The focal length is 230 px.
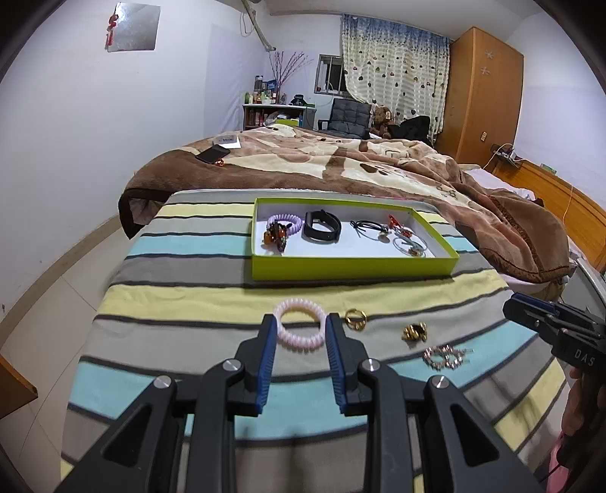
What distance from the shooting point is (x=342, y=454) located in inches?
4.55

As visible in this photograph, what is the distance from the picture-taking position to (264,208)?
1.143 feet

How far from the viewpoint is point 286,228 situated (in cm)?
31.4

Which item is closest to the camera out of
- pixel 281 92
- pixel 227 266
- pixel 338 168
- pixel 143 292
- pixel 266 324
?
pixel 266 324

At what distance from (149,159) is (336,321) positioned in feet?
5.718

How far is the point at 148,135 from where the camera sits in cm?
117.0

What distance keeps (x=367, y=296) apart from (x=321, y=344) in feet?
0.266

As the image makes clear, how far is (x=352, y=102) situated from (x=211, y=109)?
1.497 metres

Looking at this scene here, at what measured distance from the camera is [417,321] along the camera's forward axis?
0.218 metres

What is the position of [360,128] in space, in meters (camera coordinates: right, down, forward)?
(0.645, -1.408, 2.153)

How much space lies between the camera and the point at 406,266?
0.261 metres

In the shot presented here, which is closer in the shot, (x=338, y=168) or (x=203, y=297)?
(x=203, y=297)

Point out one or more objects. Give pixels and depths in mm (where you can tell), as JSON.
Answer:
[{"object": "lime-green tray", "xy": [352, 267], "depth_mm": 249}, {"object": "pink coil tie", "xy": [300, 329]}, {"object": "black band", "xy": [321, 225]}, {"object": "sparkly clip", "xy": [444, 355], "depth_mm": 184}, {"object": "purple coil tie", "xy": [285, 222]}, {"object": "striped table", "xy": [189, 303], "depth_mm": 207}]

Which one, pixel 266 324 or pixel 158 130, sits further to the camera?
pixel 158 130

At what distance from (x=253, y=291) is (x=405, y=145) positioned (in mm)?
1505

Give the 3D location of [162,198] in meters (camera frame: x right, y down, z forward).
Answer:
(-0.448, -0.202, 0.645)

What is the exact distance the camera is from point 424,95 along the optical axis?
6.018 ft

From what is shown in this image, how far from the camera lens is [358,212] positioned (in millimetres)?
375
